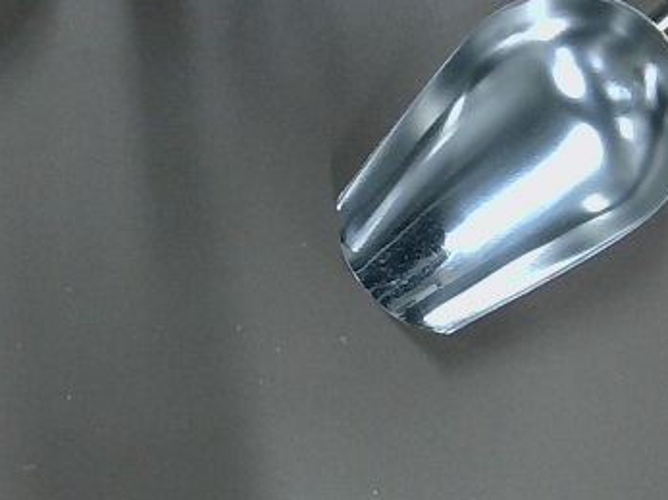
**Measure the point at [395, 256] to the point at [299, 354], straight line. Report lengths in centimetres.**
5.7

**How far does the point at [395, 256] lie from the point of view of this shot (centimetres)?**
35.2

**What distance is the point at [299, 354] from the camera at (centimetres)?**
36.3

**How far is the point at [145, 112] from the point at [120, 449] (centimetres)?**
13.9

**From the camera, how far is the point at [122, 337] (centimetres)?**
36.6

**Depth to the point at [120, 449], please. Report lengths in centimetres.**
36.2

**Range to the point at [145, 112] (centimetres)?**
37.4

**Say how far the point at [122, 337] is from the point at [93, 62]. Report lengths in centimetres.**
11.6

